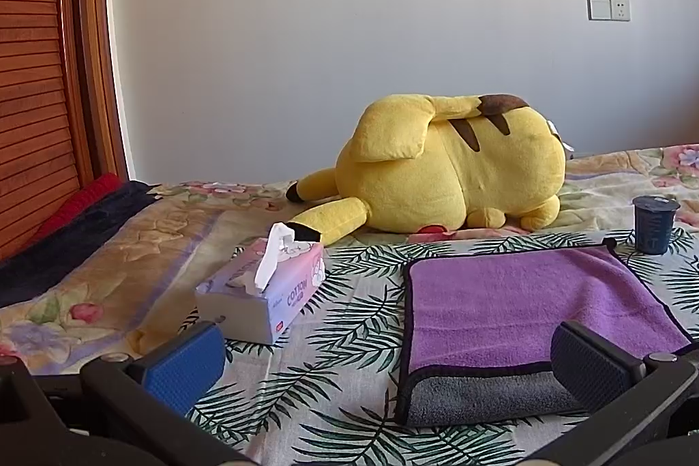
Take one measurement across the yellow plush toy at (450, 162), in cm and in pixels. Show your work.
Physical size: about 44.8 cm
Endpoints: (314, 172), (565, 155)
Size in the image = sqrt((565 - 314)^2 + (172 - 155)^2) = 252 px
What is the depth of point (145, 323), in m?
0.530
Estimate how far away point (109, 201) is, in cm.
84.0
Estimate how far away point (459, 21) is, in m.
1.652
